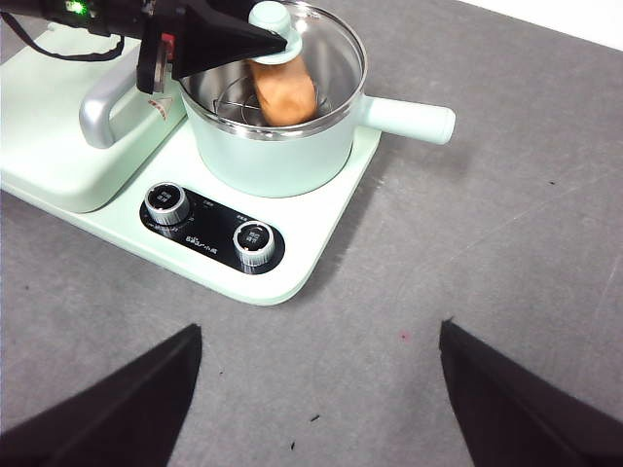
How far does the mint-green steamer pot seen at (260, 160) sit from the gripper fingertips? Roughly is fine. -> Roughly 25 cm.
